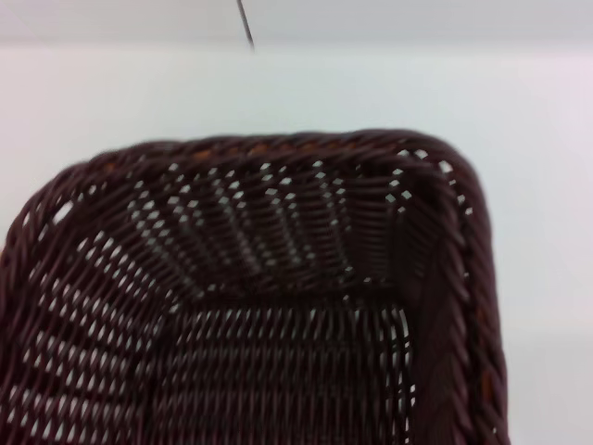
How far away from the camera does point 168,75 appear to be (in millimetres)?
457

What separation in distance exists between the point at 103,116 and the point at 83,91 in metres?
0.038

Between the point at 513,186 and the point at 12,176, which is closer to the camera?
the point at 513,186

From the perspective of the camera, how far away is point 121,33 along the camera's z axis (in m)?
0.459

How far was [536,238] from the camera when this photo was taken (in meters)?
0.338

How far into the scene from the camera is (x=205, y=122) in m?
0.425

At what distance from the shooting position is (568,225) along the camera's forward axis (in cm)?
34.0

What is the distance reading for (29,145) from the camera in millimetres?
442

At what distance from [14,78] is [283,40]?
9.57 inches

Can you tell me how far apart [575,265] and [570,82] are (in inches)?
5.84

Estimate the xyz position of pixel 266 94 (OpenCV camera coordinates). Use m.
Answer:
(-0.028, -0.100, 0.433)

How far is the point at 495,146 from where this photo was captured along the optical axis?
1.245 feet

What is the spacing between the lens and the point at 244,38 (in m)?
0.434

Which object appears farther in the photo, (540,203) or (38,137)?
(38,137)

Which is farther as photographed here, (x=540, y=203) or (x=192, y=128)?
(x=192, y=128)

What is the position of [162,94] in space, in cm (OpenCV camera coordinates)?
(-11.1, -10.3, 44.8)

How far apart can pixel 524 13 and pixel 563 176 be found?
4.32 inches
